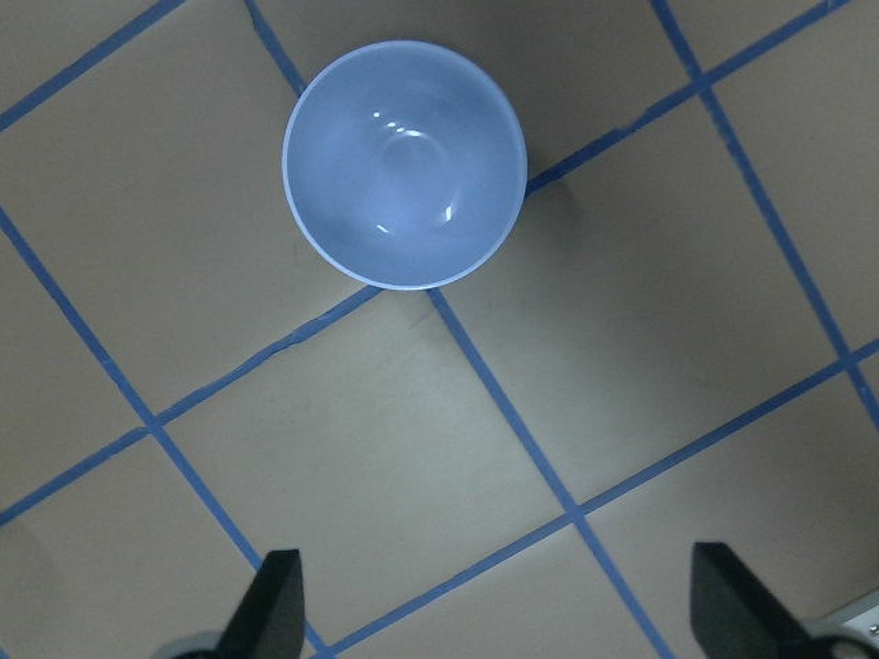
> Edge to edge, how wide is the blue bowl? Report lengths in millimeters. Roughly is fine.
150 millimetres
